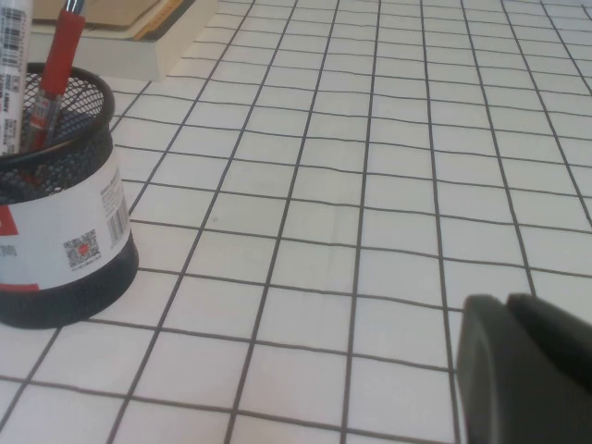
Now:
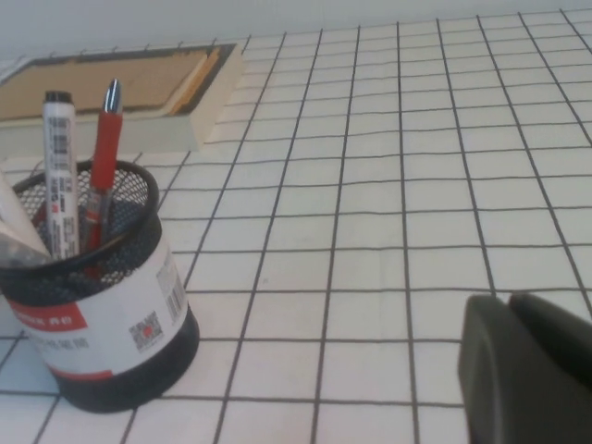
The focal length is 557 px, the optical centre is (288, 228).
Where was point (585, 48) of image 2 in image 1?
[559, 42]
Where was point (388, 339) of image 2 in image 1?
[333, 291]
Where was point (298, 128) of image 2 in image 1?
[268, 75]
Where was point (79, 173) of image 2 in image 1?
[28, 74]
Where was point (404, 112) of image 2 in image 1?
[377, 76]
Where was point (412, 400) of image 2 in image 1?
[347, 350]
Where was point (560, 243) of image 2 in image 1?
[511, 222]
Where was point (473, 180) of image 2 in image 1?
[436, 152]
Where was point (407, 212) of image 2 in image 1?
[368, 173]
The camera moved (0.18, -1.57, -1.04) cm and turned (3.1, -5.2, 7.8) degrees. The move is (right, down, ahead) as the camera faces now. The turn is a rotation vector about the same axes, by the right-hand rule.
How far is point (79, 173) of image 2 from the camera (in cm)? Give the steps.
In image 1: (28, 74)
Lens distortion: small
Corrected for the turn = (28, 74) rotated by (-3.1, 5.2, -7.8) degrees = (74, 142)
Parallax in y = 142 − 173 = -31 px
Pixels from centre = 142 − 228 = -86 px
Depth = (focal length × move down − pixels from centre × move ahead) / parallax = (557 × (-1.57) − (-86) × (-1.04)) / (-31) = (-874.49 − 89.44) / (-31) = -963.93 / (-31) = 31.1 cm
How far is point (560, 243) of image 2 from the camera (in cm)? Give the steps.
In image 1: (511, 222)
Lens distortion: small
Corrected for the turn = (511, 222) rotated by (-3.1, 5.2, -7.8) degrees = (571, 217)
Parallax in y = 217 − 243 = -26 px
Pixels from centre = 217 − 228 = -11 px
Depth = (focal length × move down − pixels from centre × move ahead) / parallax = (557 × (-1.57) − (-11) × (-1.04)) / (-26) = (-874.49 − 11.44) / (-26) = -885.93 / (-26) = 34.1 cm
